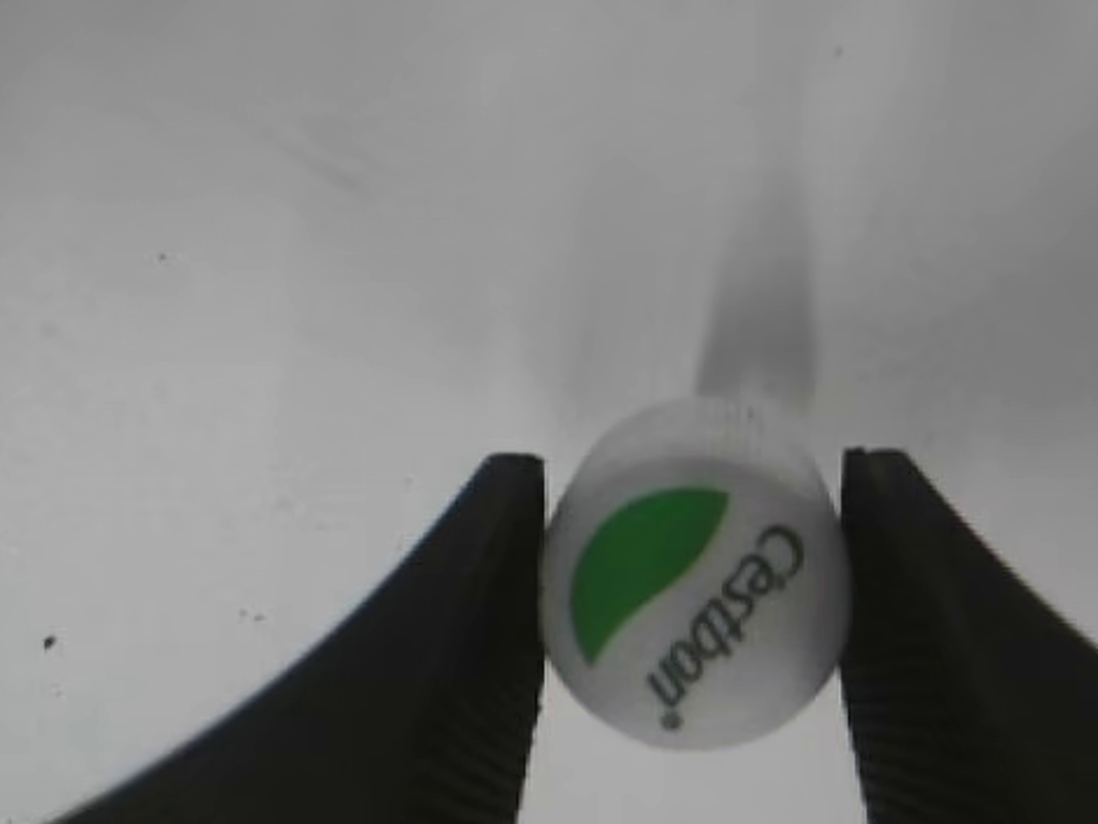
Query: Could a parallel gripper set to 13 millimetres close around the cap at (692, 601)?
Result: Nope
